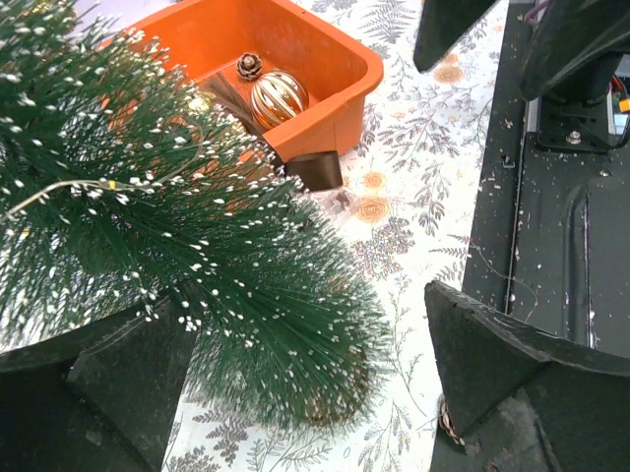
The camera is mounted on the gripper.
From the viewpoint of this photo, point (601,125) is forty-three centimetres away.
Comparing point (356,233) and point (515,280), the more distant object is point (356,233).
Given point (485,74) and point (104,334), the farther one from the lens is point (485,74).
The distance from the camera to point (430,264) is thirty-eight centimetres.
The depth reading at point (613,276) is thirty-four centimetres.
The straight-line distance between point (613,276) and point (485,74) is thirty-three centimetres.
